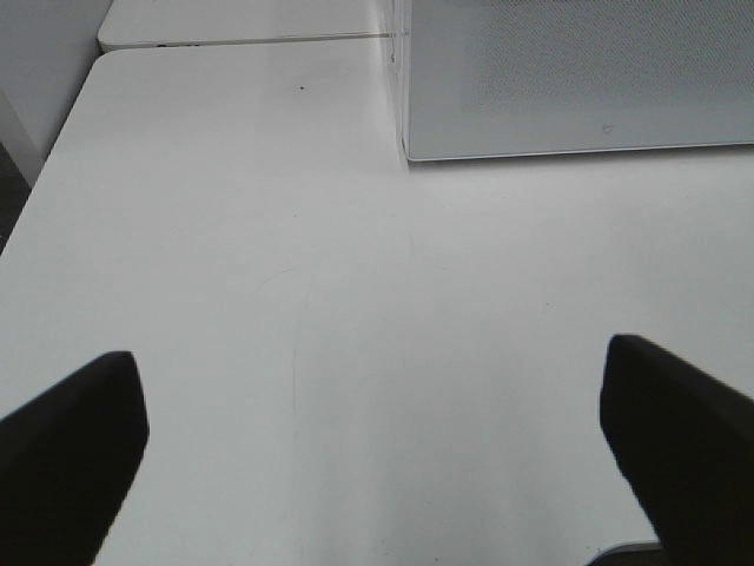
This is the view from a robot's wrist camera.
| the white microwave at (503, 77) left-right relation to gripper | right |
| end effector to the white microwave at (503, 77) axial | 388 millimeters |
